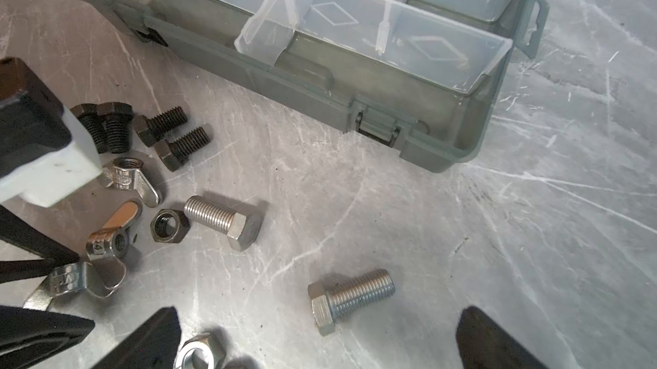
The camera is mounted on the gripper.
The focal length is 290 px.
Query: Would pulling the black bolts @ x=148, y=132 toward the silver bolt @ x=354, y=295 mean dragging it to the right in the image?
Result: yes
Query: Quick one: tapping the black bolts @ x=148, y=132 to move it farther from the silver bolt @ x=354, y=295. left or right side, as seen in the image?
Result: right
